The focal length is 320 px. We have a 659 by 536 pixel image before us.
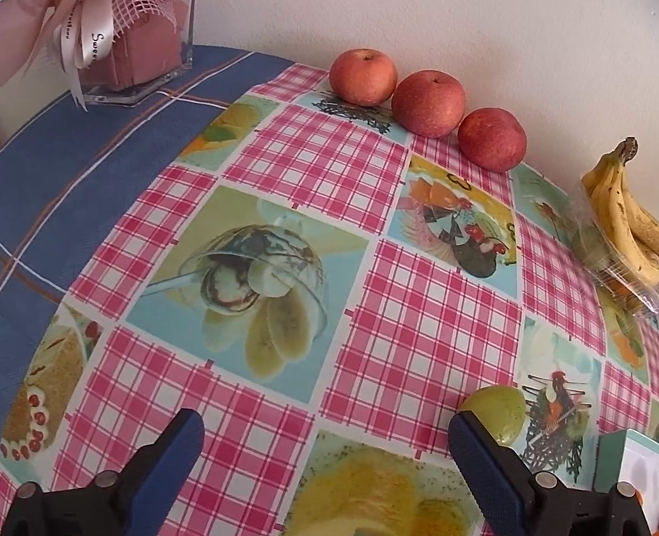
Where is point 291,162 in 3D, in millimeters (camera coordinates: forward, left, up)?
(239, 29, 82)

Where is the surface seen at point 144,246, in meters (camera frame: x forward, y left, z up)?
(0.180, 0.117, 0.018)

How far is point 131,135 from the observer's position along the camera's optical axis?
23.6cm

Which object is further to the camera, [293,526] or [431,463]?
[431,463]

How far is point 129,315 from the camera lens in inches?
6.12

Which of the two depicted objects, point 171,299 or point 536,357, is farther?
point 536,357

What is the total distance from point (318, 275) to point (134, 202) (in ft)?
0.467

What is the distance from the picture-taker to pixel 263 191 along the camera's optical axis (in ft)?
0.720

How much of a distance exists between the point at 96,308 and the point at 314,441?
0.147m

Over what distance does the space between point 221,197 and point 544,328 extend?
262 millimetres

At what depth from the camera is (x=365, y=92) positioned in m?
0.298

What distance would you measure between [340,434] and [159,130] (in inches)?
11.10

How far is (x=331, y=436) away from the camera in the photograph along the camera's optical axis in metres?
0.146

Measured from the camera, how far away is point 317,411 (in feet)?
0.496

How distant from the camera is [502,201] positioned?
289 mm

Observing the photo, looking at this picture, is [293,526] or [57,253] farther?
[57,253]

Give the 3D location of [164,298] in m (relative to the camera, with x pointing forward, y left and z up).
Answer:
(0.166, 0.094, -0.015)

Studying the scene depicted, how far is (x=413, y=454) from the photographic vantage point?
0.148 metres

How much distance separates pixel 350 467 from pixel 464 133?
322 mm

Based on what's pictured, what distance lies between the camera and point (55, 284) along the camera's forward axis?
0.500 feet

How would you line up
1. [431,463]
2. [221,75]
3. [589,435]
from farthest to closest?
1. [221,75]
2. [589,435]
3. [431,463]

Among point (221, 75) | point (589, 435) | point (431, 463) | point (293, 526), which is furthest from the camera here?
point (221, 75)

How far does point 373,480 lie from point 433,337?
94mm
